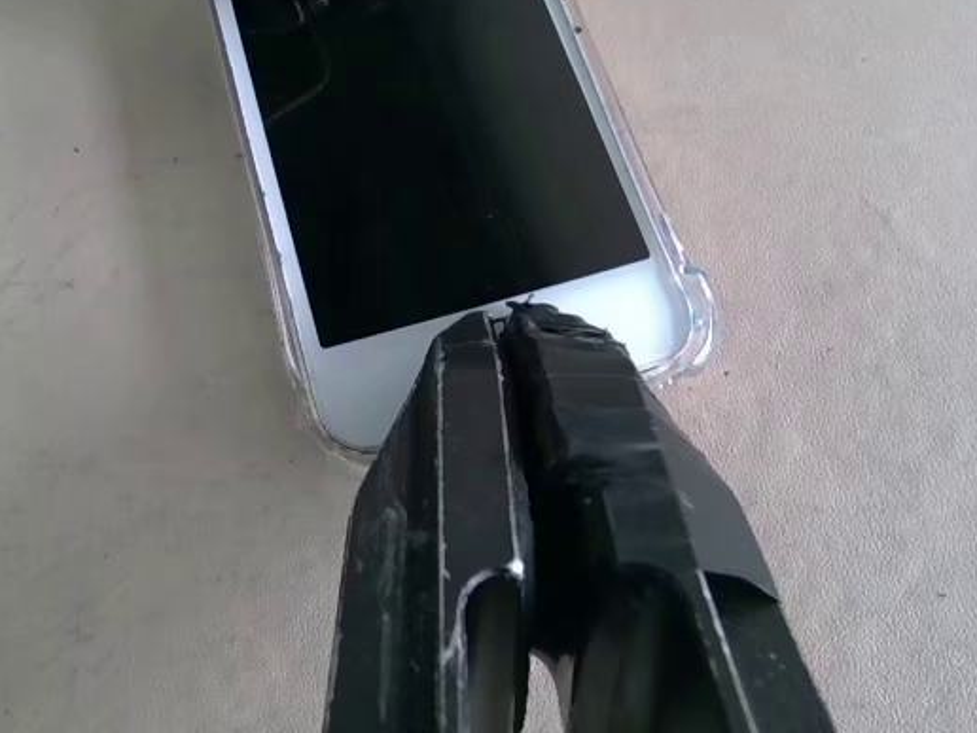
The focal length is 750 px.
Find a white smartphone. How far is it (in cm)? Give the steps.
Position in the image: (447, 169)
Opposite edges: (248, 161), (601, 73)
Apparent size = √((601 - 248)² + (161 - 73)²) = 364 px
True size ≈ 5.6 cm
Distance from the camera = focal length · true size / apparent size = 750 · 5.6 / 364 = 11.5 cm
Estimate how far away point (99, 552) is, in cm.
10.3
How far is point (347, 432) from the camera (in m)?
0.101
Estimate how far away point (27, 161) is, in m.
0.123
